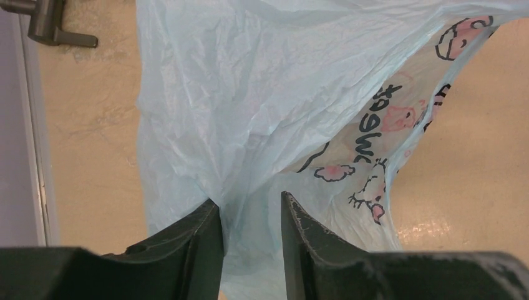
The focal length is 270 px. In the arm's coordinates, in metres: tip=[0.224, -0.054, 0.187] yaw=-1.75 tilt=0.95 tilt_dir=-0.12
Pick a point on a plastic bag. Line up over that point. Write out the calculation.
Plastic bag: at (249, 113)
Going straight down, the gripper lands at: (273, 188)
Error right in the picture ≈ -0.002 m
Error up in the picture ≈ 0.044 m
Picture right, in the arm's axes = (cos(yaw), sin(yaw)) = (cos(-1.75), sin(-1.75)) = (-0.178, -0.984)
Picture up, in the arm's axes = (-sin(yaw), cos(yaw)) = (0.984, -0.178)
Move = error right * picture right + error up * picture up = -0.002 * (-0.178, -0.984) + 0.044 * (0.984, -0.178) = (0.044, -0.006) m
New position = tip + move = (0.224, -0.054) + (0.044, -0.006) = (0.268, -0.060) m
Length of the move = sqrt(0.044^2 + (-0.006)^2) = 0.044 m
Lined up before the move (within 0.02 m)? 0.044 >= 0.02, so no
